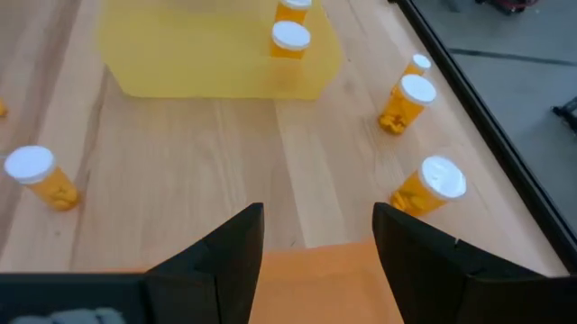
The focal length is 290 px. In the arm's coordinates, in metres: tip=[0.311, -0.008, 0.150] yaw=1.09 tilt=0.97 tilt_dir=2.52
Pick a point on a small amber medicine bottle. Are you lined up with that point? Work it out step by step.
Small amber medicine bottle: pixel (31, 166)
Where the gripper would land, going straight down: (263, 294)
Error right in the picture ≈ -0.168 m
Error up in the picture ≈ 0.061 m
Picture right, in the arm's axes = (cos(yaw), sin(yaw)) = (cos(1.09), sin(1.09)) = (0.462, 0.887)
Picture up, in the arm's axes = (-sin(yaw), cos(yaw)) = (-0.887, 0.462)
Move = error right × picture right + error up × picture up = -0.168 × (0.462, 0.887) + 0.061 × (-0.887, 0.462) = (-0.132, -0.121) m
New position = tip + move = (0.311, -0.008) + (-0.132, -0.121) = (0.179, -0.129) m
Length of the move = √((-0.132)² + (-0.121)²) = 0.179 m
Lined up (within 0.02 m)? 0.179 ≥ 0.02, so no
